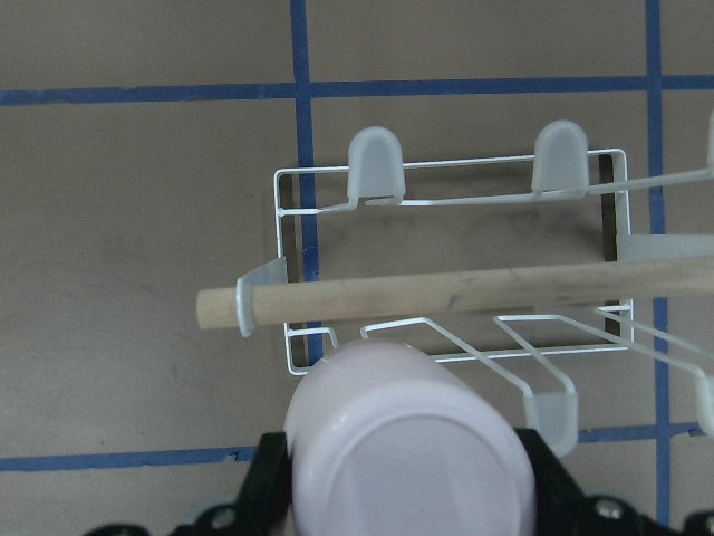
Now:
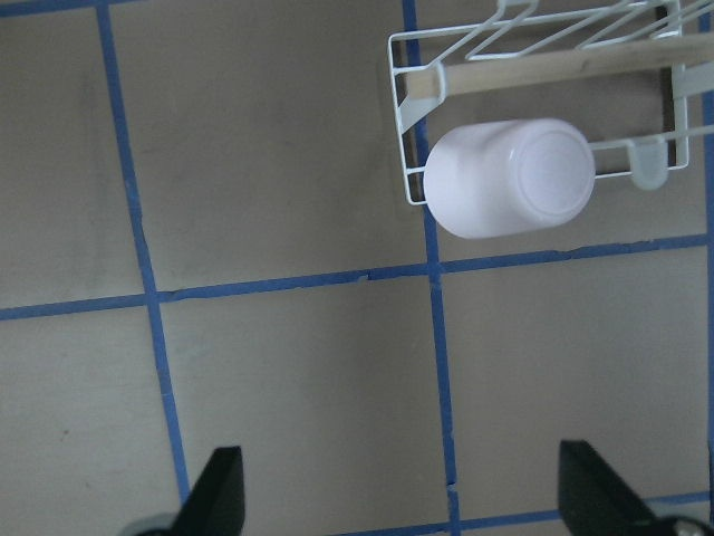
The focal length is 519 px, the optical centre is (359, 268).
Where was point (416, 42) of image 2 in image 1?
[312, 176]
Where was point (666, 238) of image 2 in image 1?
[607, 428]
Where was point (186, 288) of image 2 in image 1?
[5, 458]
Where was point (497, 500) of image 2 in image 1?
out of view
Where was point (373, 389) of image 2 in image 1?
out of view
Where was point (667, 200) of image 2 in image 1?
[609, 382]
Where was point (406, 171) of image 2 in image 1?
[288, 333]
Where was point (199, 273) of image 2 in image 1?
[22, 440]
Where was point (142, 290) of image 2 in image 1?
out of view
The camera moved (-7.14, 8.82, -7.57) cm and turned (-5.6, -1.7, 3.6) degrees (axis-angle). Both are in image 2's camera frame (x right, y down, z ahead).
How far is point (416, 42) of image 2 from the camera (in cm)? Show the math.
In image 1: (312, 176)
Lens distortion: small
With the camera's turn undone = (312, 176) rotated by (5.6, 1.7, -3.6) degrees = (319, 126)
Disparity in x = 319 - 416 = -97 px
Pixels from centre = 319 - 359 = -40 px
Depth = (focal length · move right - pixels from centre · move ahead) / disparity = (519 · (-7.14) - (-40) · (-7.57)) / (-97) = (-3705.66 - 302.8) / (-97) = -4008.46 / (-97) = 41.3 cm
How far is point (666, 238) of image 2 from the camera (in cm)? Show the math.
In image 1: (607, 428)
Lens distortion: small
With the camera's turn undone = (607, 428) rotated by (5.6, 1.7, -3.6) degrees = (628, 360)
Disparity in y = 360 - 238 = 122 px
Pixels from centre = 360 - 268 = 92 px
Depth = (focal length · move down - pixels from centre · move ahead) / disparity = (519 · 8.82 - 92 · (-7.57)) / 122 = (4577.58 - (-696.44)) / 122 = 5274.02 / 122 = 43.2 cm
